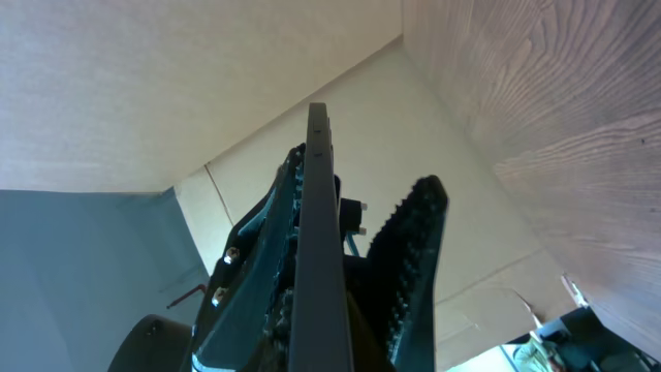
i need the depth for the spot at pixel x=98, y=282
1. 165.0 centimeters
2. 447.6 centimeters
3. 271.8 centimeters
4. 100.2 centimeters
1.
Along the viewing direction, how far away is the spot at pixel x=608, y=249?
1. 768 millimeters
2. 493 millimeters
2.
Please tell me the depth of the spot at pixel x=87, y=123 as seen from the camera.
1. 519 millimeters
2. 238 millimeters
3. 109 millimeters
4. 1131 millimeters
1.
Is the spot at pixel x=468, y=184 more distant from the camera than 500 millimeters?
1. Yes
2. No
1.
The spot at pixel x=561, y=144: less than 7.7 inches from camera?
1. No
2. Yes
1.
